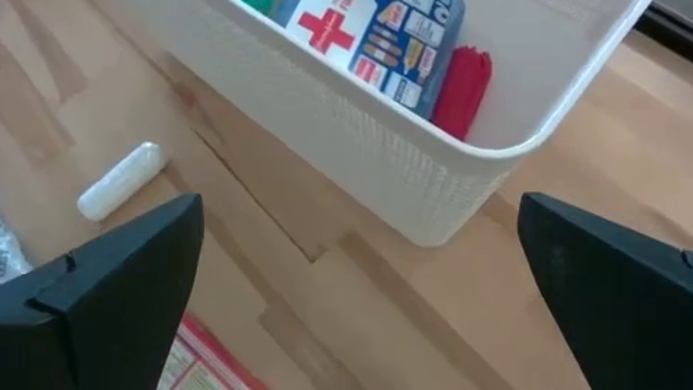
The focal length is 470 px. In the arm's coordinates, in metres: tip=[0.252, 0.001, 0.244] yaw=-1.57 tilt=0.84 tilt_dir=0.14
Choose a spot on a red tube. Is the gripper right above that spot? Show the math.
Red tube: at (463, 90)
Going straight down, the gripper lands at: (399, 330)
Error right in the picture ≈ 0.064 m
Error up in the picture ≈ 0.183 m
Picture right, in the arm's axes = (cos(yaw), sin(yaw)) = (cos(-1.57), sin(-1.57)) = (0.001, -1.000)
Picture up, in the arm's axes = (-sin(yaw), cos(yaw)) = (1.000, 0.001)
Move = error right × picture right + error up × picture up = 0.064 × (0.001, -1.000) + 0.183 × (1.000, 0.001) = (0.183, -0.064) m
Goal = tip + move = (0.252, 0.001) + (0.183, -0.064) = (0.435, -0.063) m
Length of the move = √(0.183² + (-0.064)²) = 0.194 m
Lined up (within 0.02 m)? 0.194 ≥ 0.02, so no
